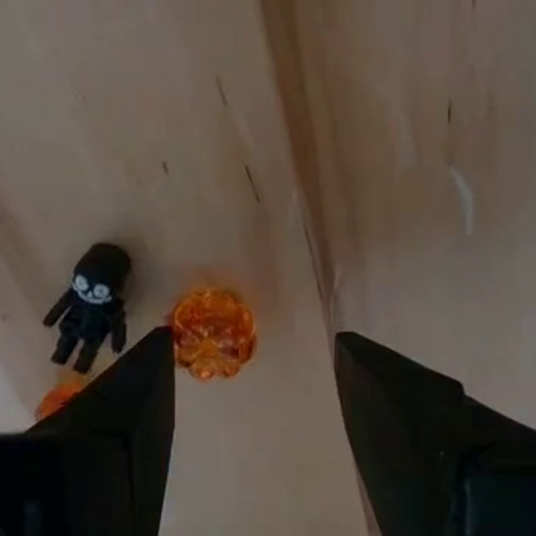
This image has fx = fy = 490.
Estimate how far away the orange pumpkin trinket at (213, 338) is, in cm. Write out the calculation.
True span: about 2.1 cm
Edges: (207, 288), (218, 376)
Apparent span = sqrt((218 - 207)^2 + (376 - 288)^2) = 89 px
Depth = focal length * true span / apparent span = 490 * 2.1 / 89 = 11.6 cm
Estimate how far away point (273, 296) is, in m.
0.115
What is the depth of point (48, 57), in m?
0.093
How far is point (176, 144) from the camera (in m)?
0.100
